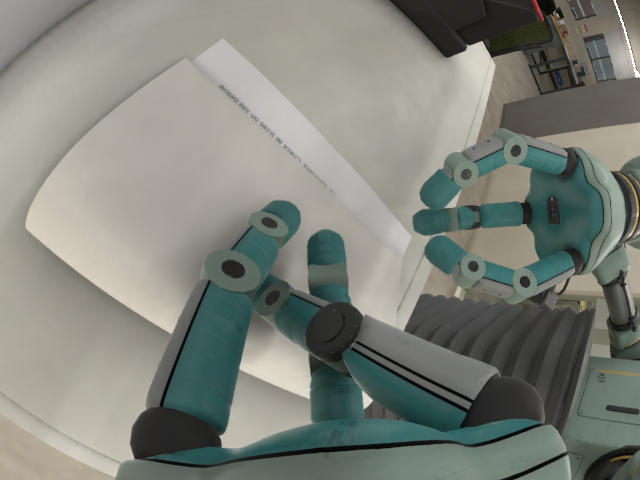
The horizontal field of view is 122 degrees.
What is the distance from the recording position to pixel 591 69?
16.520ft

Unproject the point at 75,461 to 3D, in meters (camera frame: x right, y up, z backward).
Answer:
(-0.881, -0.798, -0.612)

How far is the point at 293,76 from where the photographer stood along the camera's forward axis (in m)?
0.18

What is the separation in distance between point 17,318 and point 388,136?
0.919ft

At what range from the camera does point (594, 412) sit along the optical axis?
0.26m

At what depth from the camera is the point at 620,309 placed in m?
0.35

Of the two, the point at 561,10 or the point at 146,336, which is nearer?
the point at 146,336

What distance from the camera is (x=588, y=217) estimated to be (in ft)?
0.43

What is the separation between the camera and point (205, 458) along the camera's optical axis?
0.04 metres

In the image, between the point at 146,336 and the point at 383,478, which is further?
the point at 146,336

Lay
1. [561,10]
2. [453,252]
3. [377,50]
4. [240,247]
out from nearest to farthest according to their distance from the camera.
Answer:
[240,247], [453,252], [377,50], [561,10]

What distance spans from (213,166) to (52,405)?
6.13 inches

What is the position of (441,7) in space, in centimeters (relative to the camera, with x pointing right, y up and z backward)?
(13.0, 24.8, -23.6)

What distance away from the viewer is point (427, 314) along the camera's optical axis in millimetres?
572

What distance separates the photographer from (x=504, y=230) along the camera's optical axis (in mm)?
1851

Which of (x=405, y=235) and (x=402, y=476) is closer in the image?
(x=402, y=476)

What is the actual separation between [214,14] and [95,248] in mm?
160

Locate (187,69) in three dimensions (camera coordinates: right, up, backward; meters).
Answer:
(-0.074, 0.095, -0.138)

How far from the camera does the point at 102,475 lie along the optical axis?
66.2 cm

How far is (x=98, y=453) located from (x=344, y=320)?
17.0 cm

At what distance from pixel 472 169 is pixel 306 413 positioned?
0.618 ft

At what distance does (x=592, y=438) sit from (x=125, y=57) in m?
0.60

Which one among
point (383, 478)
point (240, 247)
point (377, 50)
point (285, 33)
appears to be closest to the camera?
point (383, 478)
